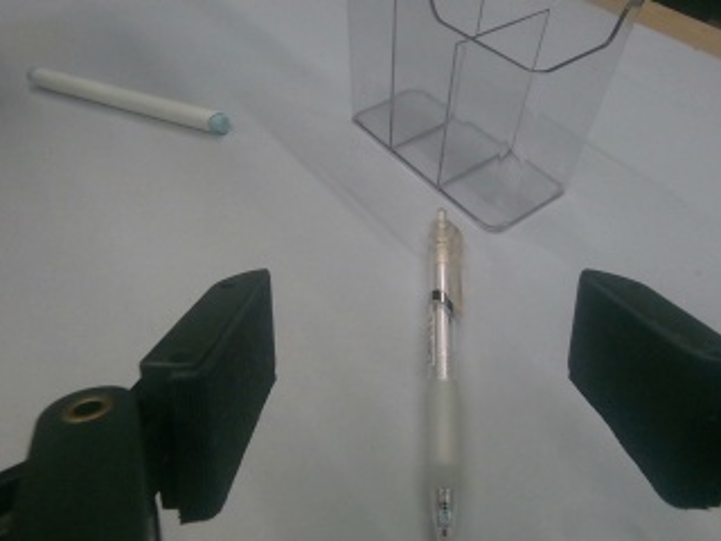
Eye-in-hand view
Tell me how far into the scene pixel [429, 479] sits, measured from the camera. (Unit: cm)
The camera is separated from pixel [429, 479] by 17.0 centimetres.
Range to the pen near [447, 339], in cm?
The pen near [447, 339] sits 20.2 centimetres from the camera.
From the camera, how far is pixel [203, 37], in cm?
From where the picture was taken, pixel [203, 37] is about 37.4 centimetres away.
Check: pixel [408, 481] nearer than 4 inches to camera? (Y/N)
N
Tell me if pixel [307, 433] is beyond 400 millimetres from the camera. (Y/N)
N
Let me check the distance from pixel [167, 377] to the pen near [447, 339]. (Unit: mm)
The distance from pixel [167, 377] to the pen near [447, 339] is 150 millimetres.
